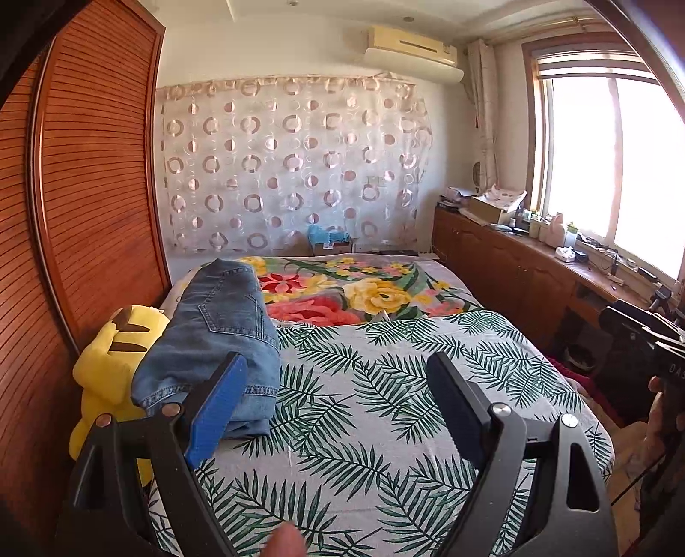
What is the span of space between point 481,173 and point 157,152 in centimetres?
265.9

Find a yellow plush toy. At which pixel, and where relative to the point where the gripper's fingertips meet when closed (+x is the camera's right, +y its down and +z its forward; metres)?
(116, 364), offset (-0.461, 0.130, 0.265)

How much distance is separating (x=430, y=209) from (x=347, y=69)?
4.606 feet

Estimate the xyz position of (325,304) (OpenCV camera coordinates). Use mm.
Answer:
(-42, 73, 1077)

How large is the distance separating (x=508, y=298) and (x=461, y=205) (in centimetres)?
87.2

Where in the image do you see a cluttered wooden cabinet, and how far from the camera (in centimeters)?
[535, 266], 119.8 centimeters

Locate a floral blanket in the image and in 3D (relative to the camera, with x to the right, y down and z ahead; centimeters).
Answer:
(343, 291), at (3.2, 2.5, 116.8)

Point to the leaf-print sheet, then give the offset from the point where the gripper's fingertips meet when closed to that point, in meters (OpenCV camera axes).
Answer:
[385, 407], offset (0.072, 0.139, 0.218)

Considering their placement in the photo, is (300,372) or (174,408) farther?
(300,372)

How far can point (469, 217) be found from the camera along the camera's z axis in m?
1.78

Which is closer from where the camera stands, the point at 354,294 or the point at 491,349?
the point at 491,349

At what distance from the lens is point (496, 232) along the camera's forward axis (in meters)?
1.51

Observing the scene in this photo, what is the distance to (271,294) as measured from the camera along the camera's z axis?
1.13 meters

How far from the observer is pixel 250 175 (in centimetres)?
182.4

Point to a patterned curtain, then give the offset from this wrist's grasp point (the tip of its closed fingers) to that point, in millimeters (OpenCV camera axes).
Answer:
(291, 163), offset (-335, -969, 1719)

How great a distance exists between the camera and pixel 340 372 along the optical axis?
411 millimetres

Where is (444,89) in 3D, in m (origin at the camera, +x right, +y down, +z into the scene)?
(0.953, -1.732, 1.710)

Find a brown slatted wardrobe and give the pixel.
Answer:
[86, 193]

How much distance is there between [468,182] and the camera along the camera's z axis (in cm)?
211.7

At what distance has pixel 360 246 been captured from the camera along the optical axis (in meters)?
2.21

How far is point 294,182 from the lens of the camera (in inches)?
75.45

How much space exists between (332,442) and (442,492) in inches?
6.15
